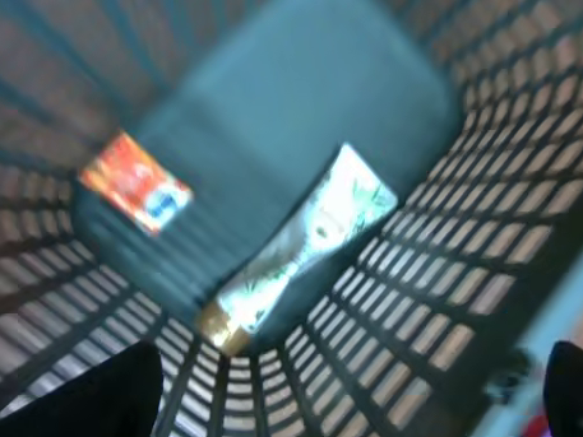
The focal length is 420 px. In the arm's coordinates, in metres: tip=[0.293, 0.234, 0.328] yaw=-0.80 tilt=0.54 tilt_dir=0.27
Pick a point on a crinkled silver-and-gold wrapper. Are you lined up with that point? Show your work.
Crinkled silver-and-gold wrapper: at (300, 247)
Going straight down, the gripper lands at: (254, 256)
Error right in the image ~ 0.035 m
Error up in the image ~ 0.010 m
Image right, in the arm's axes = (cos(yaw), sin(yaw)) = (cos(-0.80), sin(-0.80)) = (0.697, -0.717)
Image up, in the arm's axes = (-sin(yaw), cos(yaw)) = (0.717, 0.697)
Move = error right * image right + error up * image up = 0.035 * (0.697, -0.717) + 0.010 * (0.717, 0.697) = (0.032, -0.018) m
New position = tip + move = (0.293, 0.234) + (0.032, -0.018) = (0.325, 0.216) m
Length of the move = sqrt(0.032**2 + (-0.018)**2) = 0.037 m
Lined up (within 0.02 m)? 0.037 >= 0.02, so no
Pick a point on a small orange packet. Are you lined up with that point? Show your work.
Small orange packet: at (134, 182)
Going straight down, the gripper lands at: (254, 256)
Error right in the image ~ -0.099 m
Error up in the image ~ 0.063 m
Image right, in the arm's axes = (cos(yaw), sin(yaw)) = (cos(-0.80), sin(-0.80)) = (0.697, -0.717)
Image up, in the arm's axes = (-sin(yaw), cos(yaw)) = (0.717, 0.697)
Move = error right * image right + error up * image up = -0.099 * (0.697, -0.717) + 0.063 * (0.717, 0.697) = (-0.024, 0.115) m
New position = tip + move = (0.293, 0.234) + (-0.024, 0.115) = (0.269, 0.349) m
Length of the move = sqrt((-0.024)**2 + 0.115**2) = 0.117 m
Lined up (within 0.02 m)? 0.117 >= 0.02, so no
